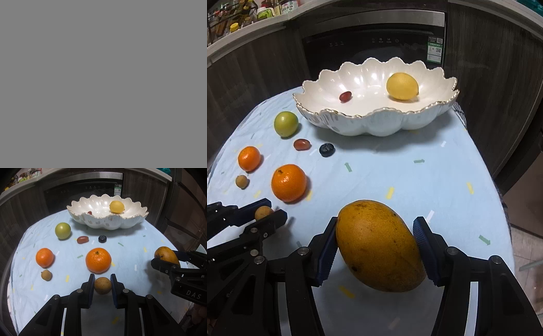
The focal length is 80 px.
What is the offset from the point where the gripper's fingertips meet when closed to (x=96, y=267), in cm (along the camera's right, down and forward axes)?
(-1.0, -1.6, 0.1)

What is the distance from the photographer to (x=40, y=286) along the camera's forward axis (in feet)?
0.400

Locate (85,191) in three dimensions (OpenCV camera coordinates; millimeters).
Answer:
(-113, -429, 396)

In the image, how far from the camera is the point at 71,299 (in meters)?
0.061

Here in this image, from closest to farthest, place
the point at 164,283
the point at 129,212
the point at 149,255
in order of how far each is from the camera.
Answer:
the point at 164,283 → the point at 149,255 → the point at 129,212

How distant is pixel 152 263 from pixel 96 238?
0.490 feet

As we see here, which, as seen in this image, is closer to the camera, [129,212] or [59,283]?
[59,283]

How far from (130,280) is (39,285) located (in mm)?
193

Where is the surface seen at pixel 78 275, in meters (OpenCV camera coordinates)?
(-0.046, 0.038, 0.146)

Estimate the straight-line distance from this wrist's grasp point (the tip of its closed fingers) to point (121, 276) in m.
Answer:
0.040

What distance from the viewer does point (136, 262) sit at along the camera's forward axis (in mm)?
164

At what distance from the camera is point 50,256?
0.150m

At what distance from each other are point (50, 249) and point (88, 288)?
175 mm

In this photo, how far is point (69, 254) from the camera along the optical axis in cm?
17.8

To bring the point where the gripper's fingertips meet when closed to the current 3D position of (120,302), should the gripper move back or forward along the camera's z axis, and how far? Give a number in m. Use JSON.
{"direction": "back", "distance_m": 0.066}

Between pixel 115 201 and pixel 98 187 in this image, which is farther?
pixel 98 187

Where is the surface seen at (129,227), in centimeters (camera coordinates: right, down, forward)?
(7.5, -8.0, 20.6)

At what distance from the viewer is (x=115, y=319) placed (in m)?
0.096

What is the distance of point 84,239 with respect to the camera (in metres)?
0.195

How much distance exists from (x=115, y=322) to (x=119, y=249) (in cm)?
15.3

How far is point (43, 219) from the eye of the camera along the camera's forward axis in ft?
1.019

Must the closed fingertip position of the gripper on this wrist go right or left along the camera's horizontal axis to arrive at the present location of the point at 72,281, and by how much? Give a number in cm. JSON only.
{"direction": "left", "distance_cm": 5.7}

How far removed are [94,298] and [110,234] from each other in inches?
6.79

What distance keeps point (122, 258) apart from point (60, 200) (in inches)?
24.39

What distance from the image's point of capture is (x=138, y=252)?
179mm

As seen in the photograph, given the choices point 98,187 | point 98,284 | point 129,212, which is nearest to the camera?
point 98,284

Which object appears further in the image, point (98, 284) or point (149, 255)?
point (149, 255)
